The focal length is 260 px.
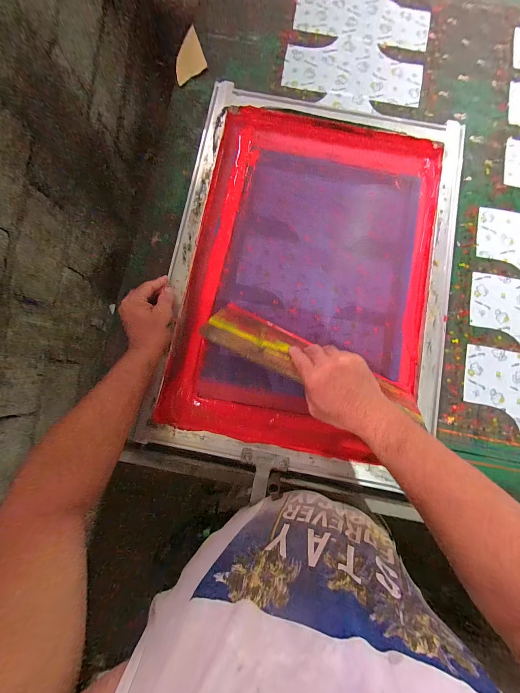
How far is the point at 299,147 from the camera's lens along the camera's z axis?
0.569 m

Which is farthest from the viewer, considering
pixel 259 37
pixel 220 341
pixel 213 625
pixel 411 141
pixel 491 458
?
pixel 259 37

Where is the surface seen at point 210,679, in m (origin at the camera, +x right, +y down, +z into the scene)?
(-0.033, 0.219, 0.169)

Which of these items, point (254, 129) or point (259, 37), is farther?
point (259, 37)

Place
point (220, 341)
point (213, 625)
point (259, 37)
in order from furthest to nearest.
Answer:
1. point (259, 37)
2. point (220, 341)
3. point (213, 625)

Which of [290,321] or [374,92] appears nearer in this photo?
[290,321]

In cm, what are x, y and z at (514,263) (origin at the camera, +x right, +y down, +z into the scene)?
(53.1, -17.4, 53.4)

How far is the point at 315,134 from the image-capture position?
567 mm

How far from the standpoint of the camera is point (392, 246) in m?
0.535

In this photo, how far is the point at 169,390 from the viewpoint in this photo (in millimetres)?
469

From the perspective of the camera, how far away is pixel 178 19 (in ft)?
1.919

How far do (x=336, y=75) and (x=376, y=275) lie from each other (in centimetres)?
49.1

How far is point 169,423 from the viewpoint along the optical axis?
0.459 meters

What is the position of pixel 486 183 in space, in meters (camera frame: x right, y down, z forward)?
(0.497, -0.358, 0.563)

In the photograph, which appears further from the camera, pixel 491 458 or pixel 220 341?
pixel 491 458

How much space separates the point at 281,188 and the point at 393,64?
16.42 inches

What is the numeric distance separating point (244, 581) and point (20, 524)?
241 mm

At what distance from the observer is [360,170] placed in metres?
0.565

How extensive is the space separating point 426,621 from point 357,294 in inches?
18.01

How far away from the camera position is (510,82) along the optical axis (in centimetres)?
60.3

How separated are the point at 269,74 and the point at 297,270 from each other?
19.10 inches

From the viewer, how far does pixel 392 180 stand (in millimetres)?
557

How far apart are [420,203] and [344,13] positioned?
0.531 metres
